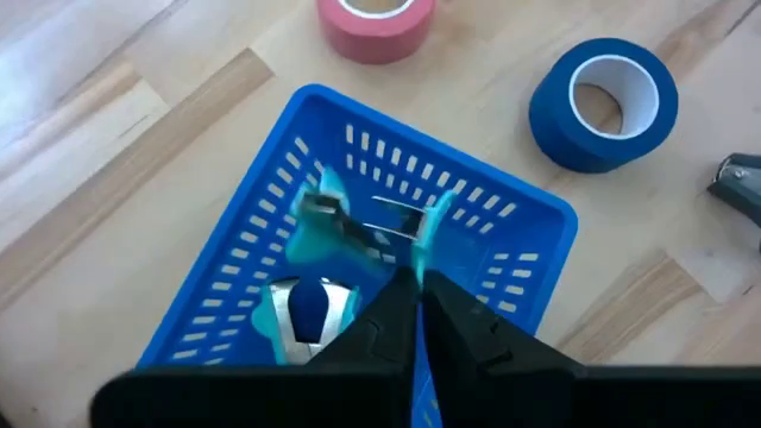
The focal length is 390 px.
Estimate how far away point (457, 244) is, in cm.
21.6
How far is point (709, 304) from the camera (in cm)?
22.7
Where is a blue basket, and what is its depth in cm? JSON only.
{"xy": [505, 233], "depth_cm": 19.8}
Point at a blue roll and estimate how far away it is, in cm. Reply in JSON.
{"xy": [611, 64], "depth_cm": 20.7}
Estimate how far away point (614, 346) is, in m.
0.22
